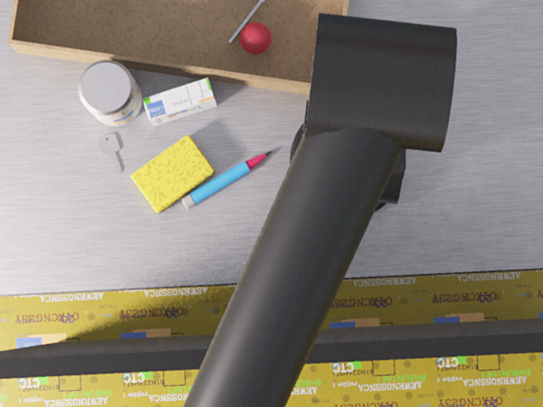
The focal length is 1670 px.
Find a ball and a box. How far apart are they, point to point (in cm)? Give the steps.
Ball: pixel (255, 38), depth: about 204.4 cm
Box: pixel (179, 102), depth: about 201.1 cm
Difference across the image: about 12.2 cm
Depth difference = 204.4 - 201.1 = 3.3 cm
Distance = sqrt(difference across the image^2 + depth difference^2) = sqrt(12.2^2 + 3.3^2) = 12.6 cm
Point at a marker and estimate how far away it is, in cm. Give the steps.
Location: (221, 181)
Opposite edges: (184, 204), (271, 151)
Size in pixels = sqrt((271 - 184)^2 + (204 - 151)^2) = 102 px
True size: about 12.6 cm
Distance = focal length * true size / size in pixels = 1670 * 12.6 / 102 = 206.3 cm
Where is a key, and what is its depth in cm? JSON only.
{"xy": [110, 148], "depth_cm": 207.5}
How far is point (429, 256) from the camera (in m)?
2.07
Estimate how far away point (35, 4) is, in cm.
208.7
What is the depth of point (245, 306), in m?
1.45
